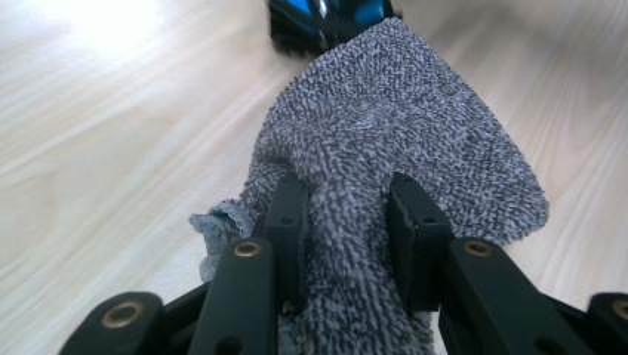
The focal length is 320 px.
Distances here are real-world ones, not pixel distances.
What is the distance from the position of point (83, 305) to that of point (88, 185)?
49 mm

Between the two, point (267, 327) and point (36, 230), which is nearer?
point (267, 327)

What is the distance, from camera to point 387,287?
7.5cm

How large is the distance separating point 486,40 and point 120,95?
0.222 m

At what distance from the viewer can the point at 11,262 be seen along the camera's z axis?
0.119 meters

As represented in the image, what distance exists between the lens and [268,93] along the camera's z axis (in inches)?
6.62

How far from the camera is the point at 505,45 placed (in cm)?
21.3

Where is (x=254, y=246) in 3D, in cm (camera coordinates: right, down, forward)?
(-1.3, 1.5, 6.9)

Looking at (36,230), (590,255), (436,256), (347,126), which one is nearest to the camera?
(436,256)

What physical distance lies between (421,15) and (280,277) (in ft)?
0.686

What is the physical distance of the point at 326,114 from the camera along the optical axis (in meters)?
0.103

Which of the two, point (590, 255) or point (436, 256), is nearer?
point (436, 256)

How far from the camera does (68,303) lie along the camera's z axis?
11.5cm

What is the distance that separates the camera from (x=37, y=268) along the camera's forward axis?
119 millimetres

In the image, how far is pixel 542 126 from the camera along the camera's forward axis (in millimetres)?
186

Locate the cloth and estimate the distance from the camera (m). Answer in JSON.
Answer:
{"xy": [393, 111], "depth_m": 0.102}

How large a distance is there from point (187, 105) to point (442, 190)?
12.5 centimetres

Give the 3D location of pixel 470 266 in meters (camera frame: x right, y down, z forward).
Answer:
(0.030, 0.017, 0.061)
